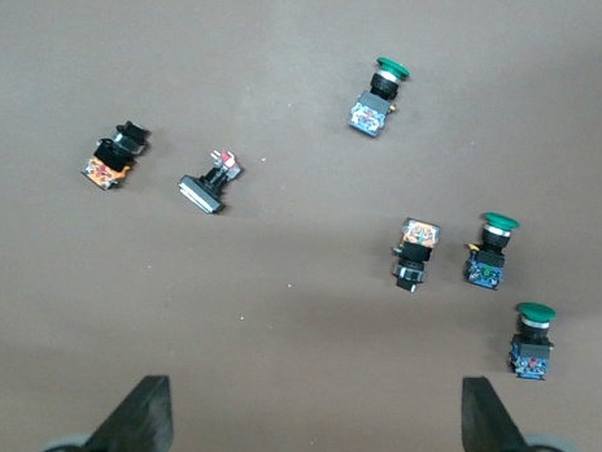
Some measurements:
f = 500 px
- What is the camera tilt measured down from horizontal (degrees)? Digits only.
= 80
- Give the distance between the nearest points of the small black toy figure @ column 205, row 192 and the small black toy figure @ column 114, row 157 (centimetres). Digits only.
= 5.8
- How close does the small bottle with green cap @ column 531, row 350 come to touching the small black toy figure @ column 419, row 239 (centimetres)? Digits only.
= 10.6
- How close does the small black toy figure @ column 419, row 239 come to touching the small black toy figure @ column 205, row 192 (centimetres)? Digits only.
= 18.3
